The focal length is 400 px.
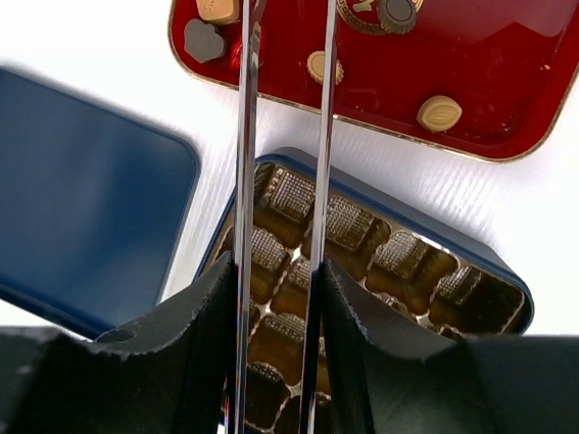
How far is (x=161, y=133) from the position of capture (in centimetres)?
28.2

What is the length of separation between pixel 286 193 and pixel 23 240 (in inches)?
8.93

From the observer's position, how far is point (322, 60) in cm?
24.0

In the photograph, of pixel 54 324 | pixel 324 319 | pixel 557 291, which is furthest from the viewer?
pixel 54 324

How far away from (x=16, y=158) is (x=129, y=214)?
10.0 centimetres

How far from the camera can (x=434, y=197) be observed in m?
0.269

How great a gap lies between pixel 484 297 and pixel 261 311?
146 mm

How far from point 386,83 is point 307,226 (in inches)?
4.08

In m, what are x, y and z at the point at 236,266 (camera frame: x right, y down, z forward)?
(-0.017, 0.015, 0.126)

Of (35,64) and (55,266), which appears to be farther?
(55,266)

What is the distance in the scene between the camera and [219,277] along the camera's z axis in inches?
4.40

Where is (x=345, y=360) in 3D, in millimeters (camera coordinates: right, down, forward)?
(11, 27, 76)

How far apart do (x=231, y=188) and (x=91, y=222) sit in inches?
4.69

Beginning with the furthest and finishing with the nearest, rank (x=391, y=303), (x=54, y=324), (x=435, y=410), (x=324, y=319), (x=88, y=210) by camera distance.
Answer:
(x=54, y=324)
(x=88, y=210)
(x=391, y=303)
(x=324, y=319)
(x=435, y=410)

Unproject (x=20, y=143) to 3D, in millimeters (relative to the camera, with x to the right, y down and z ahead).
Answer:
(-207, -57, 302)

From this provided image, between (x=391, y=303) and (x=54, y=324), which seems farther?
(x=54, y=324)

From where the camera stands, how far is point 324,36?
0.821ft

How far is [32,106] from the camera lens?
0.293 metres

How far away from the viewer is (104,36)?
0.890ft

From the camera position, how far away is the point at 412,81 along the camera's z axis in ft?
0.823

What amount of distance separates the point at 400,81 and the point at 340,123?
4.5cm

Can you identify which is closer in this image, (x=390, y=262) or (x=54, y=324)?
(x=390, y=262)

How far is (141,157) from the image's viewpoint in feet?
0.955
